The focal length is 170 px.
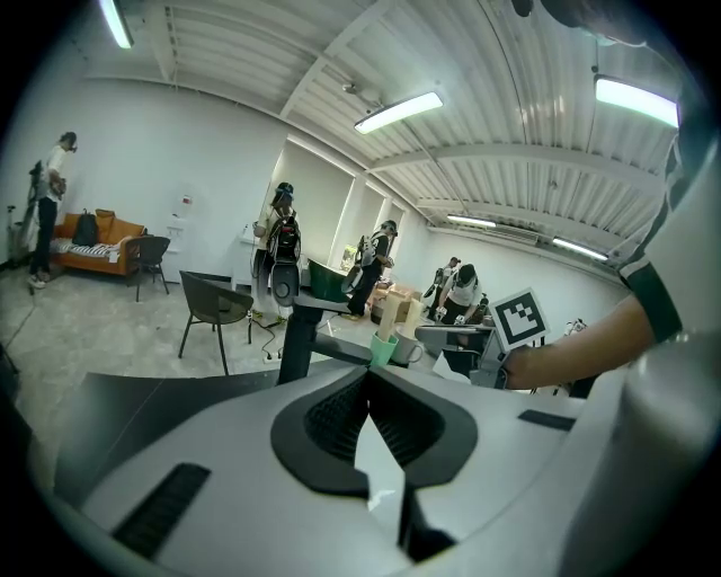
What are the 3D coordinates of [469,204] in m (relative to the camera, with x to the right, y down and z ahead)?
(2.336, -1.767, 3.188)

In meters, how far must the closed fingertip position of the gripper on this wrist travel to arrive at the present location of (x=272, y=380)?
0.297

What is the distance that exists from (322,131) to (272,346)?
3223mm

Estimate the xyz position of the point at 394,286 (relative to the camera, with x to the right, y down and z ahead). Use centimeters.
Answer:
(67.5, 4.3, 355.4)

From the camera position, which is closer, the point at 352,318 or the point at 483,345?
the point at 483,345

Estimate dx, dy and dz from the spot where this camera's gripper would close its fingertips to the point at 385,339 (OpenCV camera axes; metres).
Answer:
(0.054, 0.096, 0.337)

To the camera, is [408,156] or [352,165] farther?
[352,165]

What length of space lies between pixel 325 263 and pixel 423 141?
9.269ft

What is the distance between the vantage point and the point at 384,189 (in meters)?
3.748

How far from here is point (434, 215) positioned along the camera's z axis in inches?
189.29

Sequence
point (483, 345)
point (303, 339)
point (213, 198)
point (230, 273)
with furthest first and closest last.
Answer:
point (230, 273), point (213, 198), point (303, 339), point (483, 345)

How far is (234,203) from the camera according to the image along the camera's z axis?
2037 millimetres

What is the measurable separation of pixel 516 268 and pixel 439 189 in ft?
9.324

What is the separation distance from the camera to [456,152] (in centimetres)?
180.6

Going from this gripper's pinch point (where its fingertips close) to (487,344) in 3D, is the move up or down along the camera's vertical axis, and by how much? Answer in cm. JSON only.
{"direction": "down", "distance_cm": 2.4}

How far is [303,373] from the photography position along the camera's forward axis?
27.9cm

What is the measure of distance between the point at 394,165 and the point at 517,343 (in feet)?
10.982

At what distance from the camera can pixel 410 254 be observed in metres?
5.019

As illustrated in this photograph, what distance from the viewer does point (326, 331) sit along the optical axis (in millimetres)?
2025

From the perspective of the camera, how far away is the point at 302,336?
0.259 meters

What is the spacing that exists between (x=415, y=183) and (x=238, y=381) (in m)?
4.267

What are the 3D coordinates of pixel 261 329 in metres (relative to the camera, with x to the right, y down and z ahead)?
(-1.047, 0.467, 1.588)

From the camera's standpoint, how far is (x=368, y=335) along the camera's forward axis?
2318 mm

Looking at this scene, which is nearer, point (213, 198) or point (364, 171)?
point (213, 198)

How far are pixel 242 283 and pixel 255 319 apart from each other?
2.375 ft

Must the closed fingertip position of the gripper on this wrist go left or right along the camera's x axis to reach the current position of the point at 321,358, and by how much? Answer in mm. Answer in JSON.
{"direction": "left", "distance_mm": 393}

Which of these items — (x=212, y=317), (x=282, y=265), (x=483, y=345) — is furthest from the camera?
(x=282, y=265)
